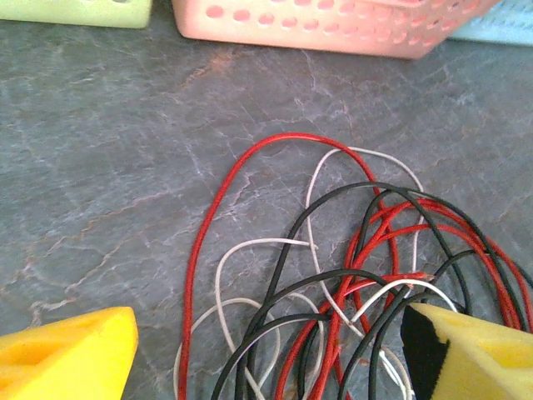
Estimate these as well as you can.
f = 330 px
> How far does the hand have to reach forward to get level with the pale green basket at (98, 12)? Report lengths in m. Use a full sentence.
In the pointing direction, the distance still to close between the jaws and the pale green basket at (98, 12) is 0.113 meters.
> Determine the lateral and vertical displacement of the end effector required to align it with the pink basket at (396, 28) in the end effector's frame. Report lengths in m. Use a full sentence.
The planar move that aligns the end effector with the pink basket at (396, 28) is 0.084 meters right and 0.081 meters up.
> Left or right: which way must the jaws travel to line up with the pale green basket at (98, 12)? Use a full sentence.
To bring the tool in line with the pale green basket at (98, 12), nudge it left.
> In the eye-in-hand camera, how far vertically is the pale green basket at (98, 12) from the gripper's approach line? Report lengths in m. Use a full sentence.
The up/down move of the end effector in its own frame that lines it up with the pale green basket at (98, 12) is 0.086 meters up.
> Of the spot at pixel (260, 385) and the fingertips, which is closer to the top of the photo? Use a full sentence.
The fingertips are nearer the top of the photo than the spot at pixel (260, 385).
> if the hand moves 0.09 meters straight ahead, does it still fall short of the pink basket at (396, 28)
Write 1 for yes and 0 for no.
1
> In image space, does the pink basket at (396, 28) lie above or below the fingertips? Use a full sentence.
The pink basket at (396, 28) appears above the fingertips in the photo.
